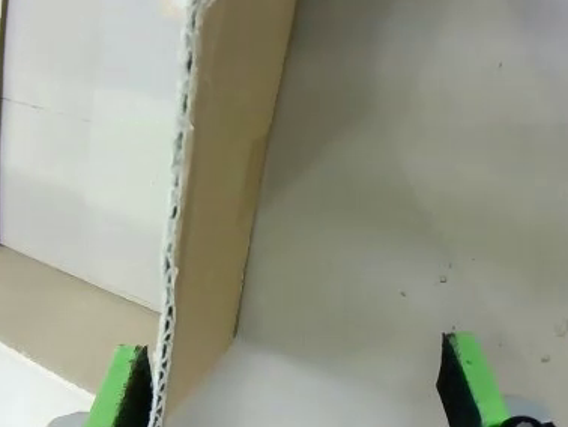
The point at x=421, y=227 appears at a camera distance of 29.2 cm.
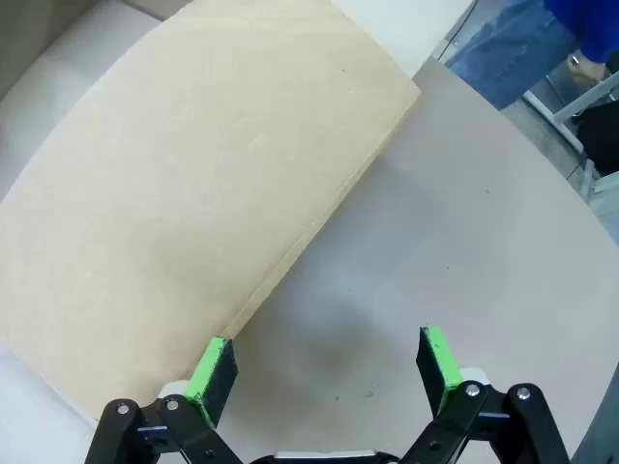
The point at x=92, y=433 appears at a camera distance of 13.4 cm.
